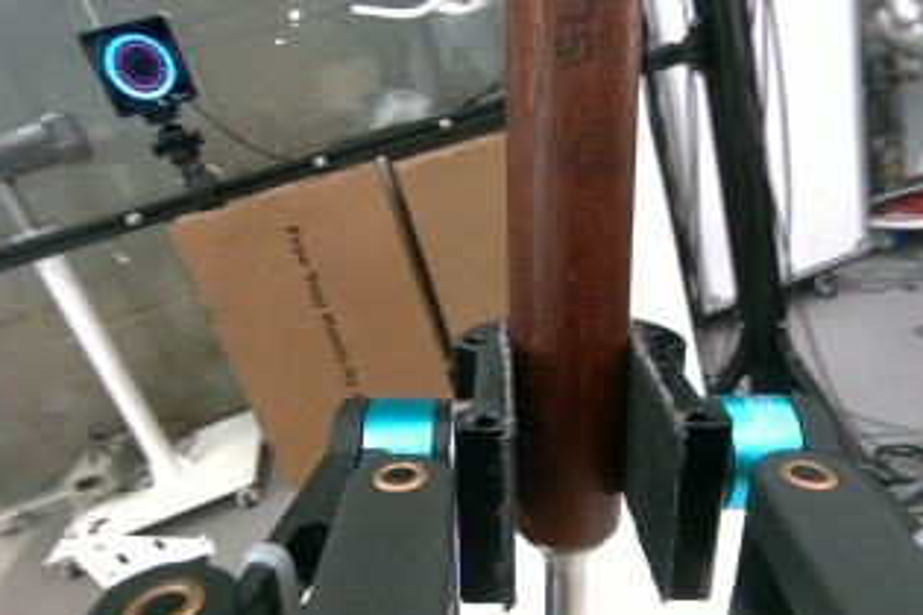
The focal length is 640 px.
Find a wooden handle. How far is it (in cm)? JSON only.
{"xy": [572, 36], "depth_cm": 8.4}
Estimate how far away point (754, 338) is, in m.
1.480
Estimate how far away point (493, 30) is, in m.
2.375
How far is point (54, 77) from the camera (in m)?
2.235
